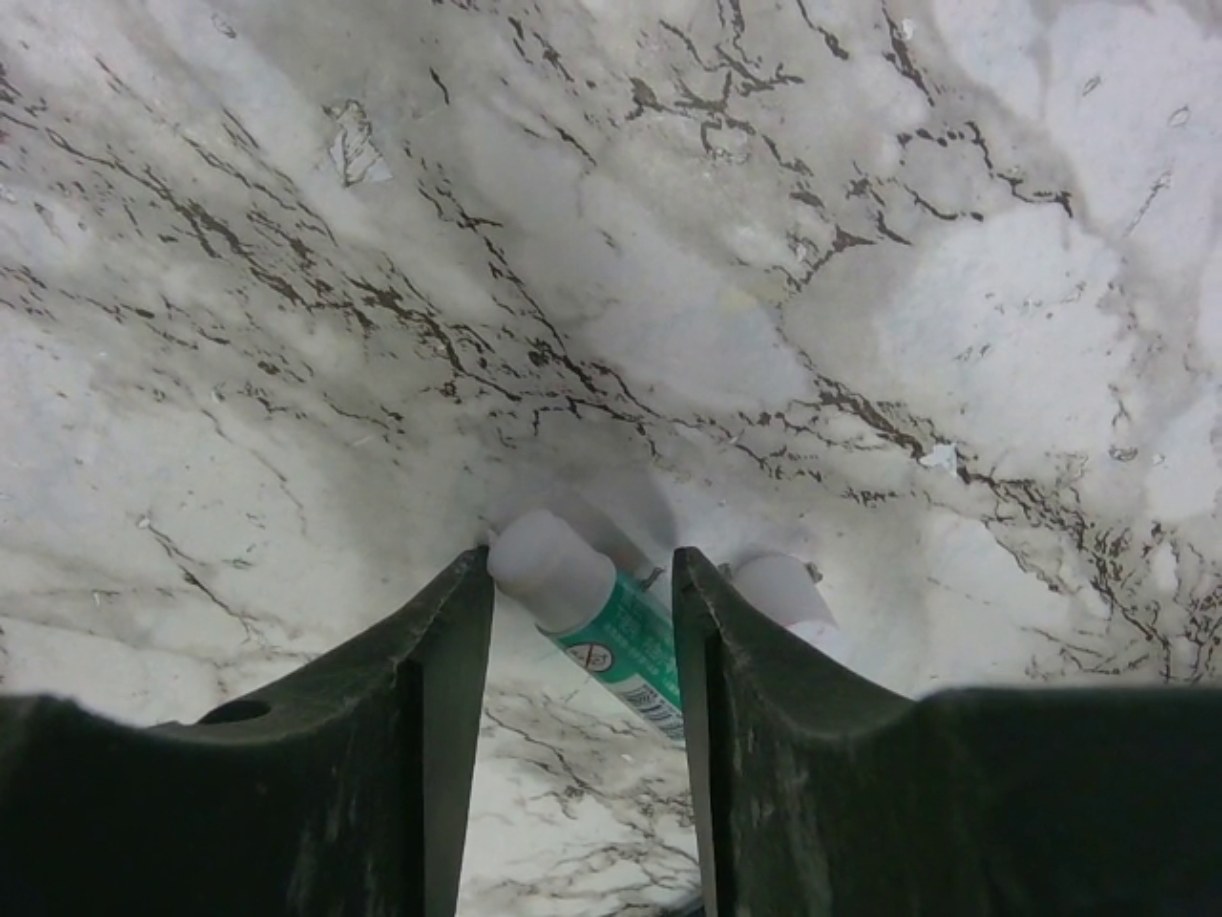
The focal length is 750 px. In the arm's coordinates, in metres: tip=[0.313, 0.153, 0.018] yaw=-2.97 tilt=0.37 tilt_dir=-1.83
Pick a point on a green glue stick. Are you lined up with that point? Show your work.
Green glue stick: at (592, 610)
Spot straight below the gripper: (587, 561)
Gap right in the picture ≈ -0.001 m
Gap up in the picture ≈ -0.001 m
Picture right, in the arm's axes = (cos(yaw), sin(yaw)) = (cos(-2.97), sin(-2.97)) = (-0.985, -0.171)
Picture up, in the arm's axes = (-sin(yaw), cos(yaw)) = (0.171, -0.985)
Move = gap right * picture right + gap up * picture up = -0.001 * (-0.985, -0.171) + (-0.001) * (0.171, -0.985) = (0.001, 0.001) m
Goal = tip + move = (0.313, 0.153) + (0.001, 0.001) = (0.314, 0.154) m
Distance to move = sqrt(0.001^2 + 0.001^2) = 0.001 m
Lined up (within 0.02 m)? 0.001 < 0.02, so yes
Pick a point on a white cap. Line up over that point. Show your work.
White cap: at (541, 562)
Spot straight below the gripper: (587, 561)
Gap right in the picture ≈ -0.010 m
Gap up in the picture ≈ 0.009 m
Picture right, in the arm's axes = (cos(yaw), sin(yaw)) = (cos(-2.97), sin(-2.97)) = (-0.985, -0.171)
Picture up, in the arm's axes = (-sin(yaw), cos(yaw)) = (0.171, -0.985)
Move = gap right * picture right + gap up * picture up = -0.010 * (-0.985, -0.171) + 0.009 * (0.171, -0.985) = (0.011, -0.007) m
Goal = tip + move = (0.313, 0.153) + (0.011, -0.007) = (0.324, 0.146) m
Distance to move = sqrt(0.011^2 + (-0.007)^2) = 0.013 m
Lined up before moving (within 0.02 m)? 0.013 < 0.02, so yes
